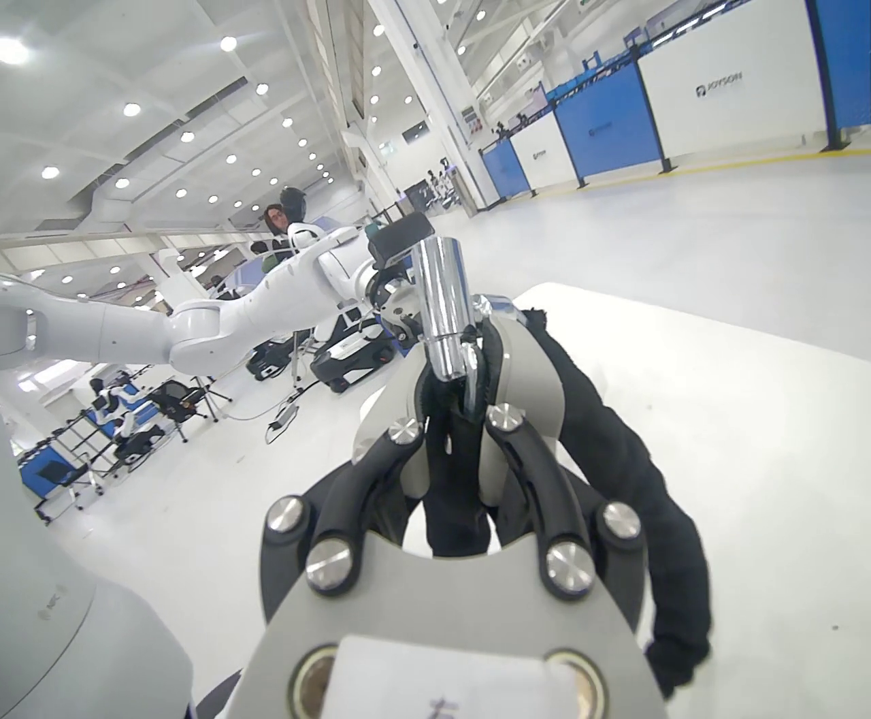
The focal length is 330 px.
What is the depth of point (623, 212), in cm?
292.7
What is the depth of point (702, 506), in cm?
29.6
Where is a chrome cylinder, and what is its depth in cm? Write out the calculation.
Pixel: (437, 258)
Edge pixels: (421, 311), (470, 303)
Apparent size = sqrt((470 - 421)**2 + (311 - 303)**2) = 50 px
Physical size ~ 1.7 cm
Depth = focal length * physical size / apparent size = 330 * 1.7 / 50 = 11.2 cm
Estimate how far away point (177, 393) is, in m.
4.265
